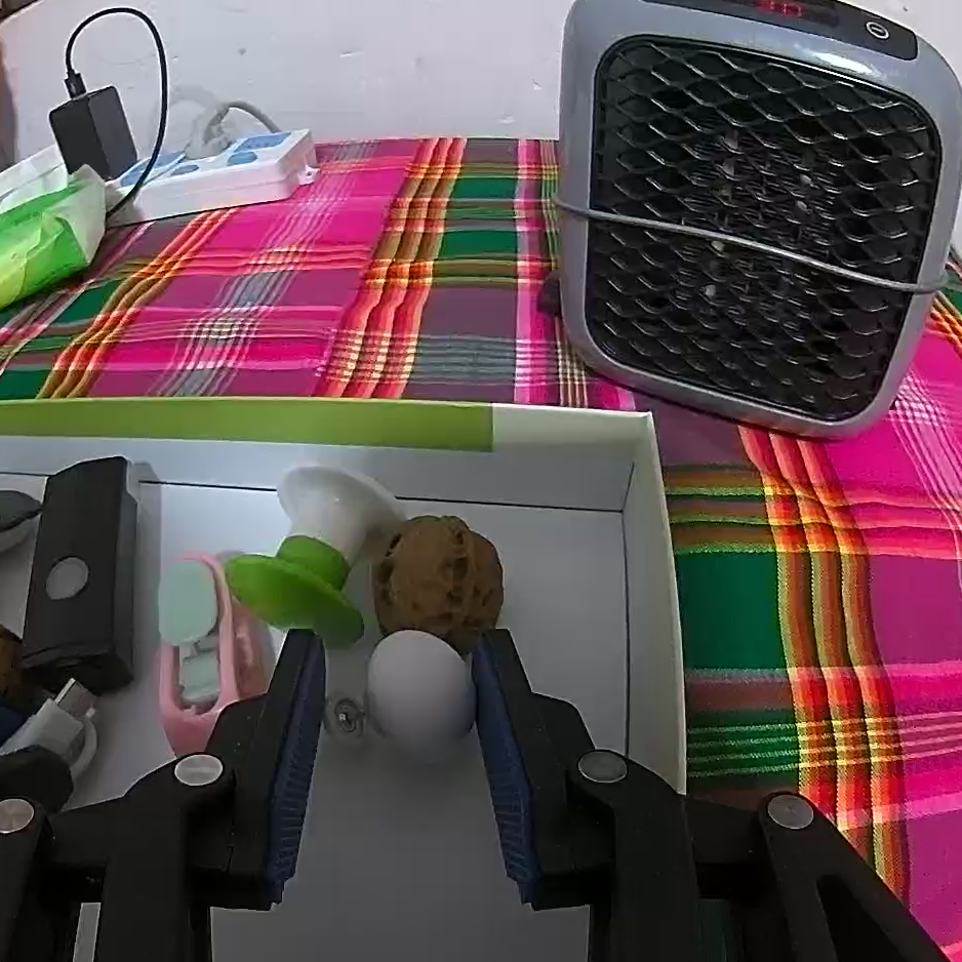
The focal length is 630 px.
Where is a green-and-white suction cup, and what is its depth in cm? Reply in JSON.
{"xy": [342, 512], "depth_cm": 13.6}
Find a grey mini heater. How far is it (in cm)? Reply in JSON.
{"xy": [763, 147], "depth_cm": 11.6}
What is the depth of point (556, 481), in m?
0.156
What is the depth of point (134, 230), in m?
0.358
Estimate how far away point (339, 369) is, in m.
0.220
